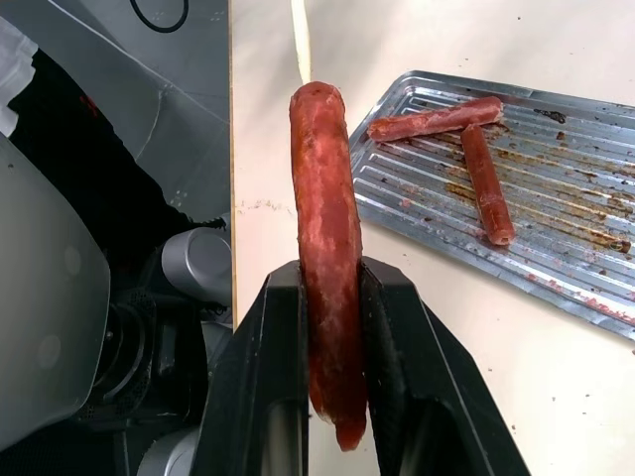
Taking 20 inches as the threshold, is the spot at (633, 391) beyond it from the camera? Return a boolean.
false
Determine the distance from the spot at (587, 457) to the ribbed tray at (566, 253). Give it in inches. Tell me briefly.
About 4.0 inches, straight-line.
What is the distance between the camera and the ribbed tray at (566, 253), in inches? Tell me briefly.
Roughly 8.5 inches.
